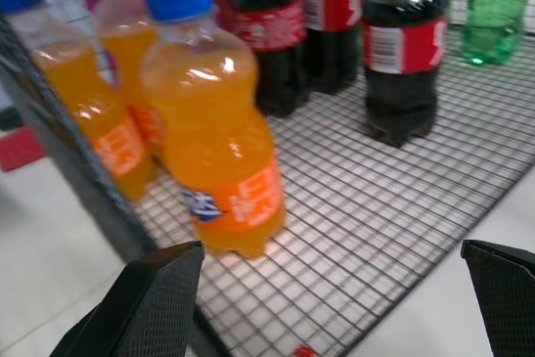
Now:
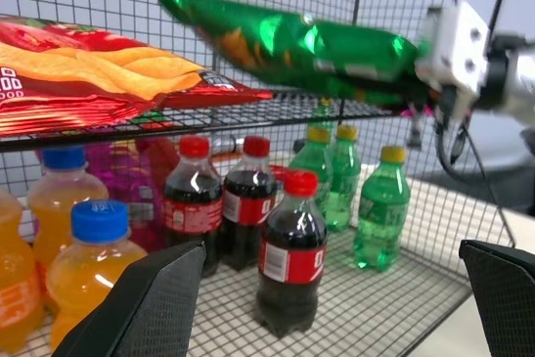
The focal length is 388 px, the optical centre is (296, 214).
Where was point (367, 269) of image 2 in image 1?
[484, 64]
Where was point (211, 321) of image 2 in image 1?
[319, 144]
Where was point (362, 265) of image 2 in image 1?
[478, 61]
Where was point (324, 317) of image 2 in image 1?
[445, 119]
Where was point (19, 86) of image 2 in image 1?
out of view
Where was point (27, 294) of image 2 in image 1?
[131, 139]
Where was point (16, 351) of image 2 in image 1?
[140, 199]
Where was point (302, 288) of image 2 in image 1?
[422, 78]
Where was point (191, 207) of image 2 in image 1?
[268, 14]
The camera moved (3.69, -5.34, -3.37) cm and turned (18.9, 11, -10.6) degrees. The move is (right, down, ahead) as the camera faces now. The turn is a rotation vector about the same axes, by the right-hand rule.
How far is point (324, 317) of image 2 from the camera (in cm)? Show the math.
Match in image 1: (445, 119)
Lens distortion: small
With the camera's turn undone = (445, 119) rotated by (-18.9, -11, 10.6) degrees = (365, 270)
Parallax in y = 270 - 317 = -47 px
Pixels from centre = 270 - 214 = 56 px
Depth = (focal length * move down - pixels from centre * move ahead) / parallax = (388 * (-5.34) - 56 * (-3.37)) / (-47) = (-2071.92 - (-188.72)) / (-47) = -1883.2 / (-47) = 40.1 cm
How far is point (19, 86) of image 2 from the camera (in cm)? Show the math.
Match in image 1: out of view, so can't triangulate
Estimated depth ≈ 14.6 cm
